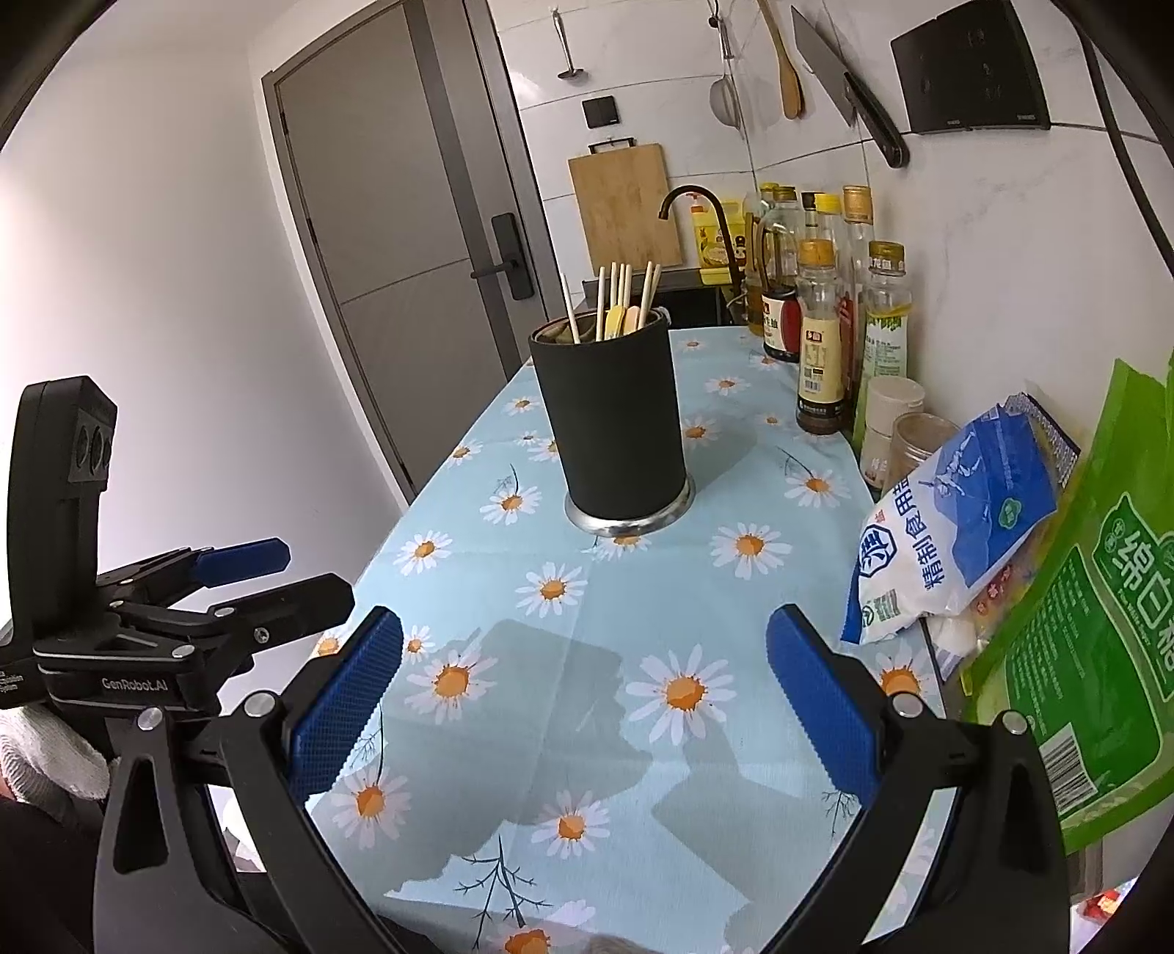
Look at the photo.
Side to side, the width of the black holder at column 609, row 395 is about 10.0 centimeters.
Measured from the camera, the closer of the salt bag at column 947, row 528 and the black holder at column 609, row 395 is the salt bag.
